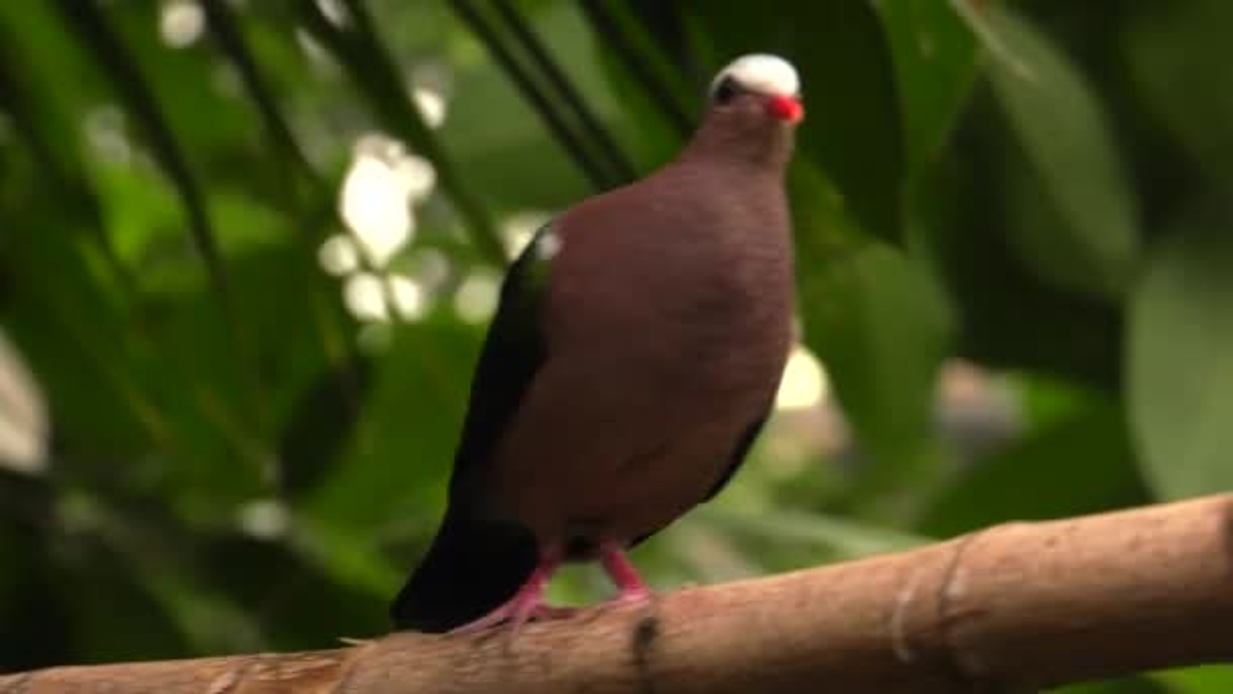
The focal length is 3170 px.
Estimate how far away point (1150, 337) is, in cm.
148.4
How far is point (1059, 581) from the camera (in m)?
0.841
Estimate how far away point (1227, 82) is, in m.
1.526
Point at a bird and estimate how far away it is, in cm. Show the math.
Position in the image: (621, 366)
Edge pixels: (463, 630), (795, 74)
Size in the image = √((795 - 463)² + (630 - 74)²) = 648 px
Real size ≈ 21.5 cm
Depth = focal length × real size / size in the image = 3170 × 21.5 / 648 = 105.2 cm
